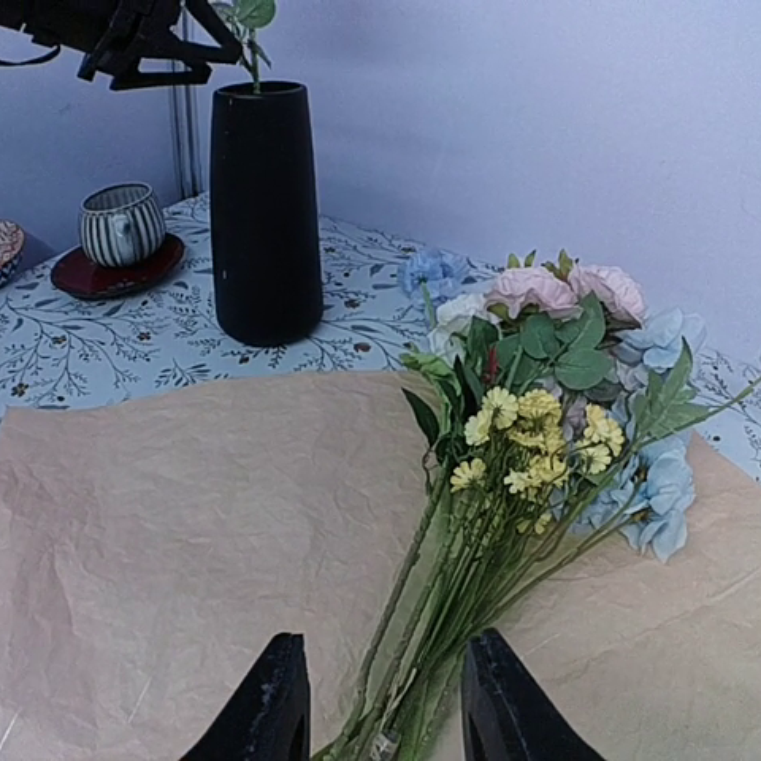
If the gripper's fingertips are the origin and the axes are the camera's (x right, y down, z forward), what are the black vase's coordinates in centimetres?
(-8.6, -17.2, 29.6)
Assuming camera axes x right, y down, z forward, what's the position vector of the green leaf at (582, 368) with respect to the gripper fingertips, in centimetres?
(13.6, -5.8, 25.1)
